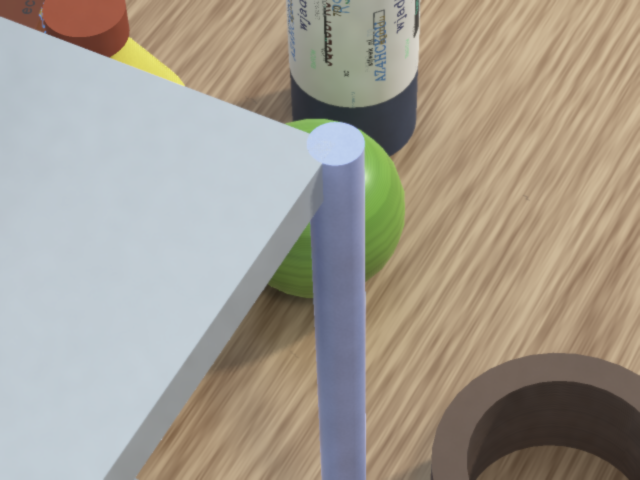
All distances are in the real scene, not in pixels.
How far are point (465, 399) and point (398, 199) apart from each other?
10.3cm

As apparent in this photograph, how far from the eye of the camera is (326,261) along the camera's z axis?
1.612ft

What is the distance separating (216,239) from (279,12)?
0.447 m

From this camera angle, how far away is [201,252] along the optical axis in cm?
44.0

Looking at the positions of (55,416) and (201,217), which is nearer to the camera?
(55,416)

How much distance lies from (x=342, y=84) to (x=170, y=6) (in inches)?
5.94

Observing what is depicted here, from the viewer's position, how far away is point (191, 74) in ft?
2.782

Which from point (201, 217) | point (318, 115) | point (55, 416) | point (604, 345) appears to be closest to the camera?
point (55, 416)

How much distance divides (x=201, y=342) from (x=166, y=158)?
0.199 ft

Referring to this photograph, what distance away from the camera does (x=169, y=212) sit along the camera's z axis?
1.471ft

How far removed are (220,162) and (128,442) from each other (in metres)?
0.089

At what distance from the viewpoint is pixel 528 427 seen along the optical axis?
2.285 ft

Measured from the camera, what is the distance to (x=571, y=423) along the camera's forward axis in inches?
27.36

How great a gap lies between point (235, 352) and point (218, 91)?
0.157 metres

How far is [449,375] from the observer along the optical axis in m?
0.733

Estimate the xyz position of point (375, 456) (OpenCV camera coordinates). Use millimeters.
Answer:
(23, 90, 708)

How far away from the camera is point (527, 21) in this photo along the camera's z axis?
34.08 inches

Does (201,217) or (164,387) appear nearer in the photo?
(164,387)

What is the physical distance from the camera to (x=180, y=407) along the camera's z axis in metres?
0.428

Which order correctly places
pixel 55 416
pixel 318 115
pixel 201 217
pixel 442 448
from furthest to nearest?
pixel 318 115
pixel 442 448
pixel 201 217
pixel 55 416

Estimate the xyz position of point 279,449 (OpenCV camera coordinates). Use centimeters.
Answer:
(-1.7, 8.7, 71.2)

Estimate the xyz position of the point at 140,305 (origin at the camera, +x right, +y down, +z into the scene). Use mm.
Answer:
(-45, 16, 430)
